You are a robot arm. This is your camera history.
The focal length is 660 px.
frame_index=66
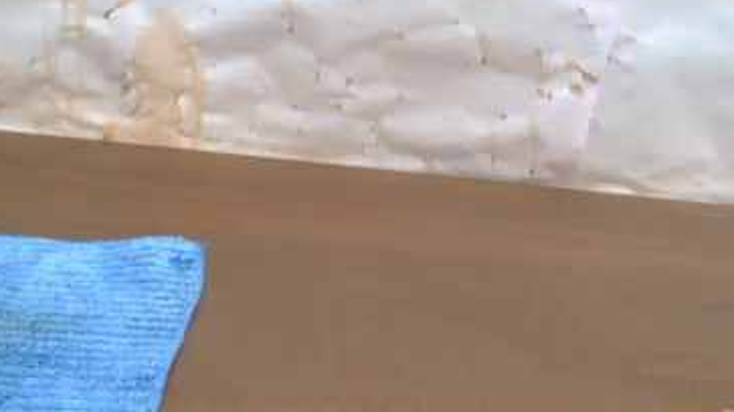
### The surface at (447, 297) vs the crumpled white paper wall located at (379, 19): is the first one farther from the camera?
No

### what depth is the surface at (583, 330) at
Roughly 43.3 centimetres

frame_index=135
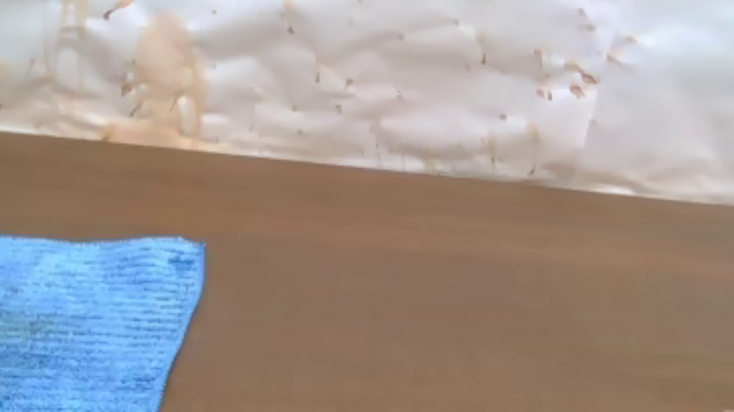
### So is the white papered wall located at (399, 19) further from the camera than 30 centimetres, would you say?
Yes

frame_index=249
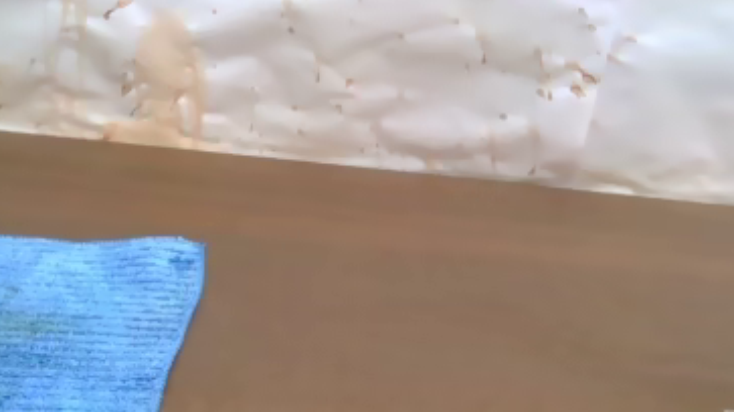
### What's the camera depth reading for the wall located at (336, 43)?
Roughly 58.3 centimetres

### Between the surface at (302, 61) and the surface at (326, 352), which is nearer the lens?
The surface at (326, 352)

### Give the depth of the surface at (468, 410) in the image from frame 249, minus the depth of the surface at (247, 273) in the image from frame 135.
-8.9 centimetres

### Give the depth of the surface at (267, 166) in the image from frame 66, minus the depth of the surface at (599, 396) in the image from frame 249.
22.1 centimetres

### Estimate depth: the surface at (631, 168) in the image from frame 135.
Roughly 64.9 centimetres

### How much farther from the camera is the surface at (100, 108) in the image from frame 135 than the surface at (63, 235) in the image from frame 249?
14.3 centimetres

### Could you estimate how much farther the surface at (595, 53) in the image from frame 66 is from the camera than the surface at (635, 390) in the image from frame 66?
Roughly 21.4 centimetres

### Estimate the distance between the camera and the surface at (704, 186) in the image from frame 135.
Roughly 66.3 centimetres

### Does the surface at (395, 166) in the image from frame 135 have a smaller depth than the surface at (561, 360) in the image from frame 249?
No

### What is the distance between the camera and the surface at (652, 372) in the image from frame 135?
Roughly 40.2 centimetres

